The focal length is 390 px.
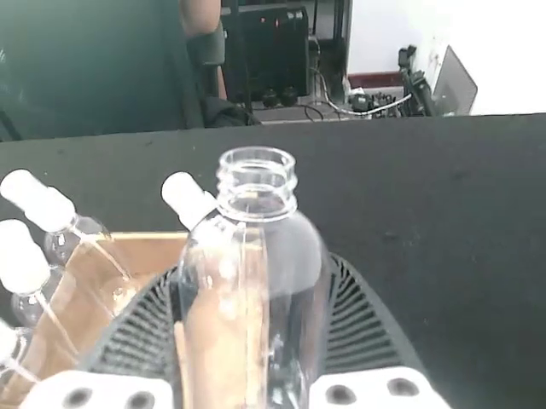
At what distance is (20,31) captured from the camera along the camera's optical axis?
22.73 inches

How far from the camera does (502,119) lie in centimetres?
40.1

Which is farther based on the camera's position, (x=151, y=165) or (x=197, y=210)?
(x=151, y=165)

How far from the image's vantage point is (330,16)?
1438 mm

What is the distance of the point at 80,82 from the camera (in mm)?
649

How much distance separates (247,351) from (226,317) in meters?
0.01

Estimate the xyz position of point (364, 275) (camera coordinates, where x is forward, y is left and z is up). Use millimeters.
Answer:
(308, -77, -58)

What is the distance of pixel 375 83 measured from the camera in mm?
1396

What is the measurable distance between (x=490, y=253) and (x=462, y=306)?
2.16 inches

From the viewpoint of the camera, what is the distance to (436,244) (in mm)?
318

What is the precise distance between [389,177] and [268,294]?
29.5 cm

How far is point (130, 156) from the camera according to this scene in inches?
17.12

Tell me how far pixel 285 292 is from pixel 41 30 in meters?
0.65

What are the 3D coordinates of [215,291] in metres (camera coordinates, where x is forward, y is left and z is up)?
(0.106, 0.014, -0.025)

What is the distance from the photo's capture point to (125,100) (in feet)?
2.21

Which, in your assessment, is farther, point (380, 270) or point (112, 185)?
point (112, 185)

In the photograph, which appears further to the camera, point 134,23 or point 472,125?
point 134,23
